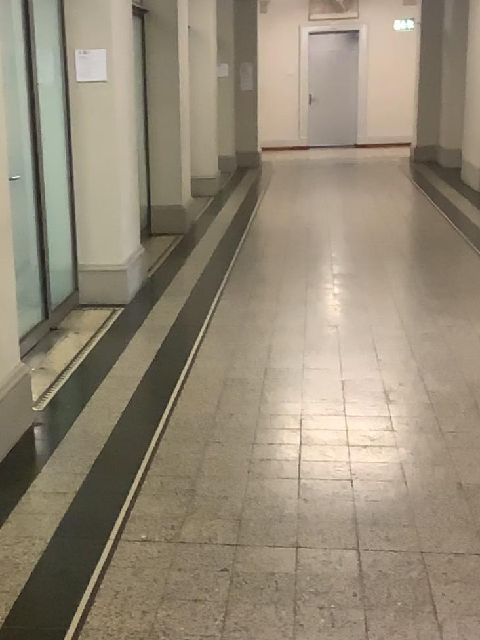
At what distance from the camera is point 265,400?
16.3 ft

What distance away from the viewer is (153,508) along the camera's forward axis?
3.78m

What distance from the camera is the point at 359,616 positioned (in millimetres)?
3021

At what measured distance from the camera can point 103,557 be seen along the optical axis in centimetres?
339

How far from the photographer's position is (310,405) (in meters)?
4.89

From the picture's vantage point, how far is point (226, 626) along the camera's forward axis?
297cm

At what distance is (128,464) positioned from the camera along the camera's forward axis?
13.8 feet

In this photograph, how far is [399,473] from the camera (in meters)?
4.09

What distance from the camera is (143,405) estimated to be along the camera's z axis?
4911 mm
